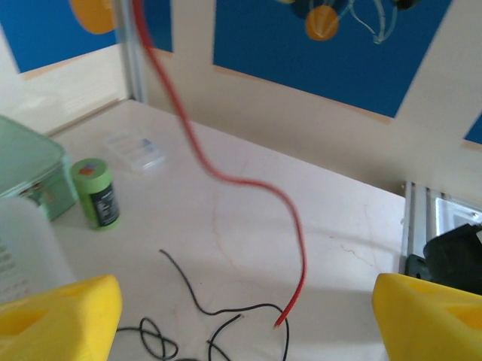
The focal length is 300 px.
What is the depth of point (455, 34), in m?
0.468
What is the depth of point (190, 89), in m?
0.762
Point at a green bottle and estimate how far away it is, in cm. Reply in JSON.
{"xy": [91, 174], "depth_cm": 39.8}
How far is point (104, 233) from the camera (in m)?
0.454
